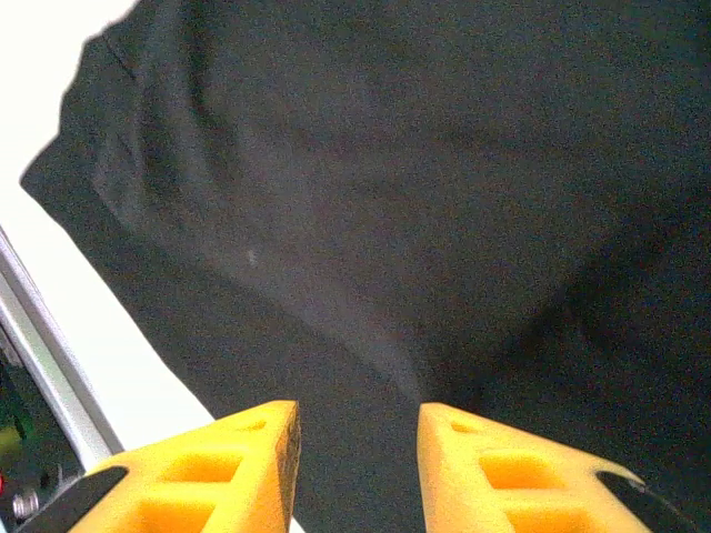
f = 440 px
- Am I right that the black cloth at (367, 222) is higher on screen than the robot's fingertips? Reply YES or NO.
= YES
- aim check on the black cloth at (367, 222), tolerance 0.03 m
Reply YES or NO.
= YES
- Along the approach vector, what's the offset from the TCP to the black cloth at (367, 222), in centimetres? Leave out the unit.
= 7.6
